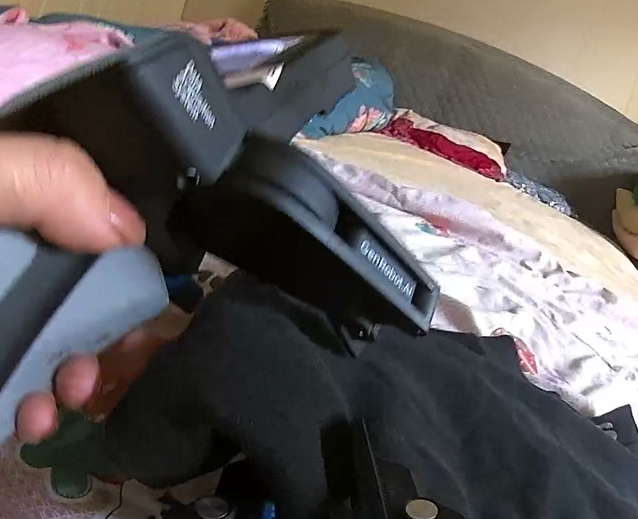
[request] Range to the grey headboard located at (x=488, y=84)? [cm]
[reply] 174.9
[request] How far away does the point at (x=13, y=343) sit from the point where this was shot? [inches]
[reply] 2.9
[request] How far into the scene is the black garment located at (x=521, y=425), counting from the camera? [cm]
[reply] 18.7
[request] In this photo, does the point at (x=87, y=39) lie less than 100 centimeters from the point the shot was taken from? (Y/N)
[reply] Y
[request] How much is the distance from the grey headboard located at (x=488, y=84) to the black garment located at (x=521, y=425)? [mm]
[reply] 1960
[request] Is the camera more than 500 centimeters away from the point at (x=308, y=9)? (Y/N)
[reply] N
